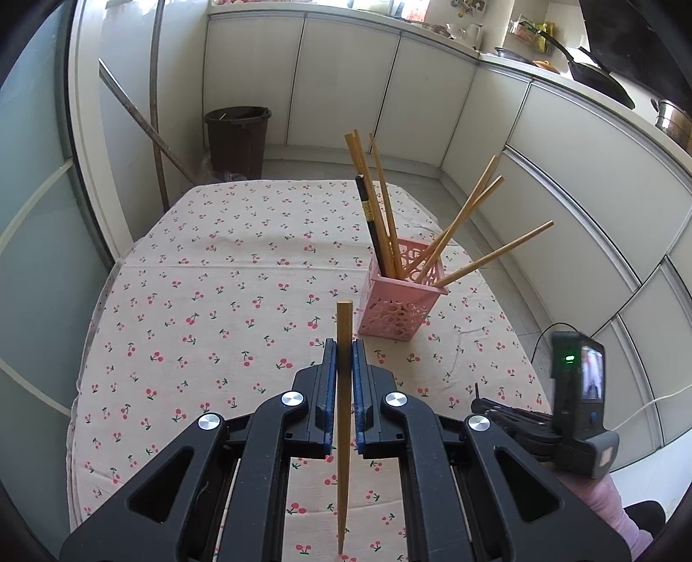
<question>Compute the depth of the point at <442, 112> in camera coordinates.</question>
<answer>Estimated at 1041 mm.</answer>
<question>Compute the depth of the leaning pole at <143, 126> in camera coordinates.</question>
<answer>Estimated at 345 mm.</answer>
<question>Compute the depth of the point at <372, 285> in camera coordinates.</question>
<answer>Estimated at 260 mm.</answer>
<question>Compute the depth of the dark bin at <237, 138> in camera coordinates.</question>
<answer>Estimated at 775 mm.</answer>
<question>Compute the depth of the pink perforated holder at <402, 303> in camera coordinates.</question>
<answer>Estimated at 270 mm.</answer>
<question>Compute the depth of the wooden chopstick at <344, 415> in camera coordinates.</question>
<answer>Estimated at 119 mm.</answer>
